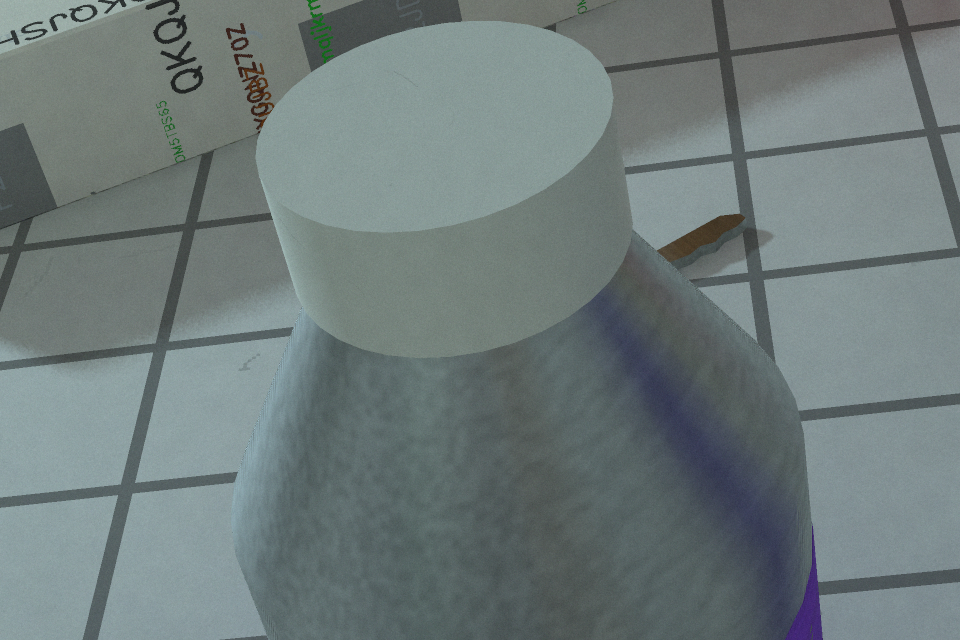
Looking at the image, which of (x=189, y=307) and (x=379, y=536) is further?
(x=189, y=307)

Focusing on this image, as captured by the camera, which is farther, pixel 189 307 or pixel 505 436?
pixel 189 307

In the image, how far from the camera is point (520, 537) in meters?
0.15

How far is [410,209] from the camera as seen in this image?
14.2cm

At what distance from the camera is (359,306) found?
0.15 meters

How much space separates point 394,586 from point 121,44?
0.24 meters

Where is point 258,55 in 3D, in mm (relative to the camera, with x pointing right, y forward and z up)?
(-47, 385, 56)

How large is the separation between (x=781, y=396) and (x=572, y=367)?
0.097ft

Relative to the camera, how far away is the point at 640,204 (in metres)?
0.35

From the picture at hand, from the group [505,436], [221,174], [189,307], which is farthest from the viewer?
[221,174]

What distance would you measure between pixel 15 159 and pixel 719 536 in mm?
254

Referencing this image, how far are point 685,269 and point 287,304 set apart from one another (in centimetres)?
7.6

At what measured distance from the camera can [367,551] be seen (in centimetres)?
15.6

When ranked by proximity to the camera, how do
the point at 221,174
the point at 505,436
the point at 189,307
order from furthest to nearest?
the point at 221,174 → the point at 189,307 → the point at 505,436

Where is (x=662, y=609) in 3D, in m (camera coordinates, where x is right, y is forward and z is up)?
(0.016, 0.155, -0.025)

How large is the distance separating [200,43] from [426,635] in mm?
244

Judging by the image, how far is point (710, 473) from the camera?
0.16m

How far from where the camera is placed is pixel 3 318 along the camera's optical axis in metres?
0.36

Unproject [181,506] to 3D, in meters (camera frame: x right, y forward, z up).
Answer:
(-0.051, 0.312, -0.032)

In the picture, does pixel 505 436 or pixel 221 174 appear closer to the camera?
pixel 505 436

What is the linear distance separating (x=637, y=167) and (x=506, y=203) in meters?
0.23

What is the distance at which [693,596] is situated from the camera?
156 millimetres

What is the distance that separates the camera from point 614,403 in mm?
153
